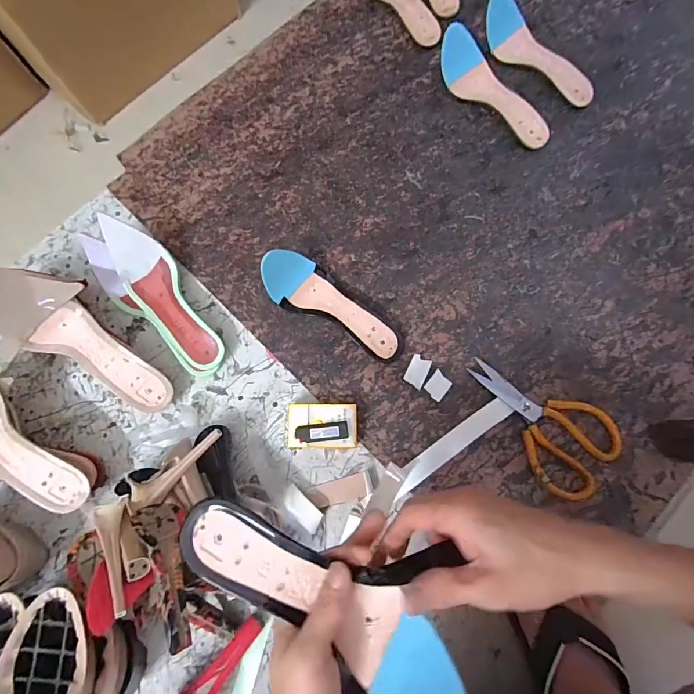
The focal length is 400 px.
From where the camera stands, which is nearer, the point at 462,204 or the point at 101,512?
the point at 101,512

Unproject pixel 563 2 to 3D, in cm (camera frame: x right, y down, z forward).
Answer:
(37.4, -59.4, 68.3)

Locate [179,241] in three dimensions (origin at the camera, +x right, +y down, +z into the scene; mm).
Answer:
(-252, -159, 594)

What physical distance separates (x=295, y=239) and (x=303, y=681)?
1.664 ft

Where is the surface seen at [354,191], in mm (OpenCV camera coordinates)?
(12, -238, 609)

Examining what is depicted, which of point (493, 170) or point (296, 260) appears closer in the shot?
point (296, 260)

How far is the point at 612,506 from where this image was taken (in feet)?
1.662

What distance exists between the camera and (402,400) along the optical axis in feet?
1.780

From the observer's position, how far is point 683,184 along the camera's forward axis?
1.961ft

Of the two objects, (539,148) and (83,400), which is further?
(539,148)

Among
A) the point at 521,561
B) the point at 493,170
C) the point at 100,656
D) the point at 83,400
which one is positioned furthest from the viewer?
the point at 493,170

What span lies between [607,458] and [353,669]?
42.4 centimetres

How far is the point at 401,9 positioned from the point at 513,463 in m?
0.753

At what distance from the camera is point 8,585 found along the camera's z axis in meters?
0.442

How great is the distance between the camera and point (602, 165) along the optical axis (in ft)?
2.013

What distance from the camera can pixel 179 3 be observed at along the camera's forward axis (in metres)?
0.639

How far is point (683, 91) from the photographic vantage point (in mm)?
638

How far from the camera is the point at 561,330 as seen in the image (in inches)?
21.94

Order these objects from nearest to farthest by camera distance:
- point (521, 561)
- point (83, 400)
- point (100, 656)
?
point (521, 561) → point (100, 656) → point (83, 400)

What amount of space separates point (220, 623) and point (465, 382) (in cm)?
42.1

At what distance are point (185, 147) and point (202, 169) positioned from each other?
4.7 cm

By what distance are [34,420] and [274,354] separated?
339 mm

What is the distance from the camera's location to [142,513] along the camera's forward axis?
41.9 centimetres
